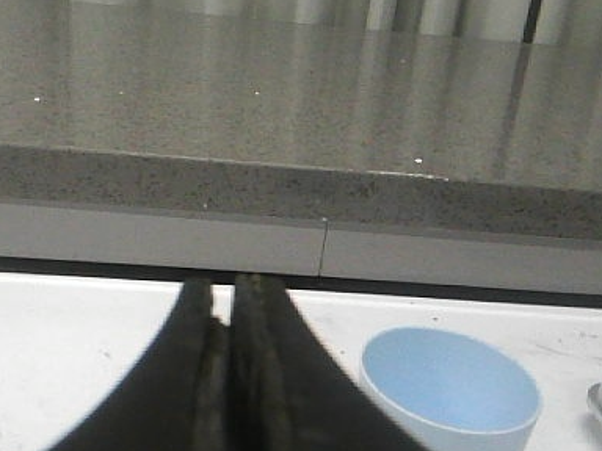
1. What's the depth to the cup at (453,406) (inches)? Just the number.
15.2
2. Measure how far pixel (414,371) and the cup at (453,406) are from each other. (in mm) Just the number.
25
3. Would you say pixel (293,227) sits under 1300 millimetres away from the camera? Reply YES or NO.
YES
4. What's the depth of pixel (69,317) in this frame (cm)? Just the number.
49.4
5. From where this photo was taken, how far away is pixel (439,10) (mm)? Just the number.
1142
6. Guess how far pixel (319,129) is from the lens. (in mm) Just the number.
619
